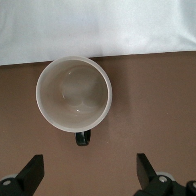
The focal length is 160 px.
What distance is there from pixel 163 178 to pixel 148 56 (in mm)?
210

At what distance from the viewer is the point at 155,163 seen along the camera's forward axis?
285 mm

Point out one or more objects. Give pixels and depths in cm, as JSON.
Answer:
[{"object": "cloth", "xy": [92, 28], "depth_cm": 26.6}, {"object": "white mug", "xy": [74, 92], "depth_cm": 28.0}]

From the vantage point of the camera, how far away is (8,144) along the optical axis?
29.7cm

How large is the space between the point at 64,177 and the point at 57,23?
0.28m

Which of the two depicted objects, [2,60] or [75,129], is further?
[2,60]

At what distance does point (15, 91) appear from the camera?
28.6cm

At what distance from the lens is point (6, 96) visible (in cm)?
28.7

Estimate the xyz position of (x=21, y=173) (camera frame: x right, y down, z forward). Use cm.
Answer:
(-5.6, 5.6, 11.6)

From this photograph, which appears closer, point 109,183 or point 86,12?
point 86,12

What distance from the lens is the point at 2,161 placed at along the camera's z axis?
0.987 feet

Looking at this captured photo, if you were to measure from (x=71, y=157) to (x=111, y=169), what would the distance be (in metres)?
0.08

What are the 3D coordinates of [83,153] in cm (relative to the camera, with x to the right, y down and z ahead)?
(-2.7, 10.1, 29.1)

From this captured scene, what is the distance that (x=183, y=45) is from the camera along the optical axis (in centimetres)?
26.0

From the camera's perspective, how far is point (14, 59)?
27.9cm

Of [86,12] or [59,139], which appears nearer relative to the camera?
[86,12]

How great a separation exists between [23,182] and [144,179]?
0.09 meters

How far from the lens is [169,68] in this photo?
10.49 inches
